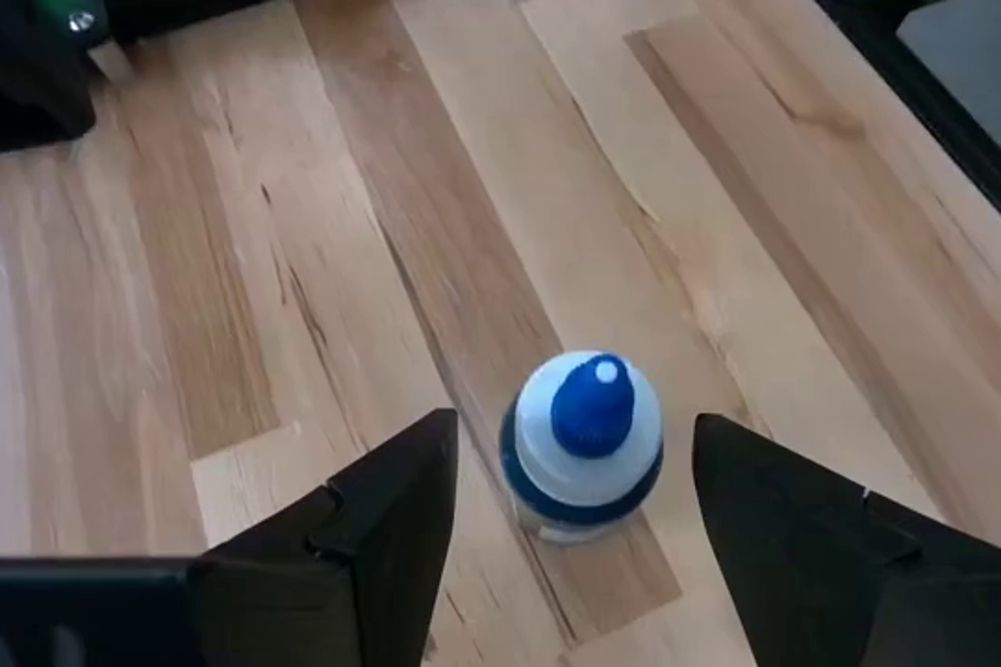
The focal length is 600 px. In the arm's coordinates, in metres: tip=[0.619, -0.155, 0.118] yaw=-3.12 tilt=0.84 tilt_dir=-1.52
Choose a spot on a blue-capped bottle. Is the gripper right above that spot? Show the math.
Blue-capped bottle: at (582, 451)
Spot straight below the gripper: (588, 443)
Gap right in the picture ≈ -0.001 m
Gap up in the picture ≈ -0.004 m
Picture right, in the arm's axes = (cos(yaw), sin(yaw)) = (cos(-3.12), sin(-3.12)) = (-1.000, -0.022)
Picture up, in the arm's axes = (-sin(yaw), cos(yaw)) = (0.022, -1.000)
Move = gap right × picture right + gap up × picture up = -0.001 × (-1.000, -0.022) + (-0.004) × (0.022, -1.000) = (0.001, 0.004) m
Goal = tip + move = (0.619, -0.155) + (0.001, 0.004) = (0.620, -0.151) m
Length of the move = √(0.001² + 0.004²) = 0.004 m
Lined up (within 0.02 m)? 0.004 < 0.02, so yes
